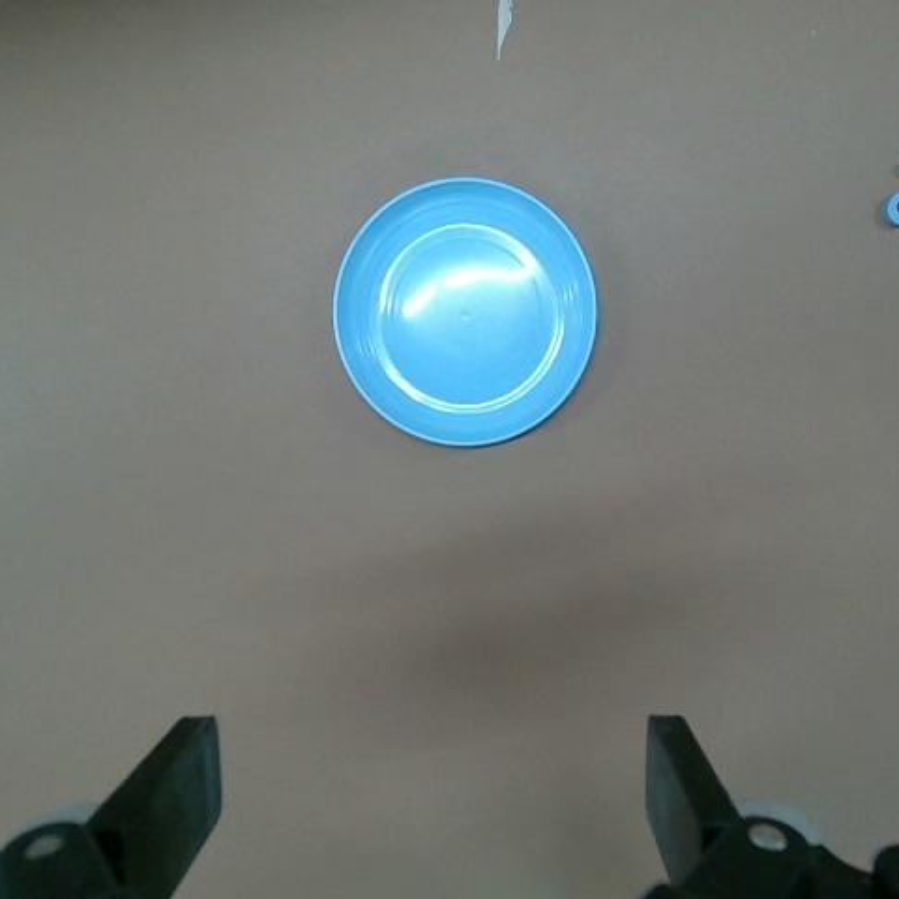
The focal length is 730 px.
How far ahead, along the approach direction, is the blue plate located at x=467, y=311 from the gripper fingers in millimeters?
Approx. 408 mm.
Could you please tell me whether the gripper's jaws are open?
Yes, they are open.
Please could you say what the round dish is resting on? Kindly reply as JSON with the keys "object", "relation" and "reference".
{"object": "plate", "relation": "on", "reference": "brown surface"}
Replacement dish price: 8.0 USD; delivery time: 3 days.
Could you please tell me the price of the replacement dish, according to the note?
The replacement dish is priced at 8.0 USD.
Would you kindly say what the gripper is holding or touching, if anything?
The gripper is not holding or touching anything.
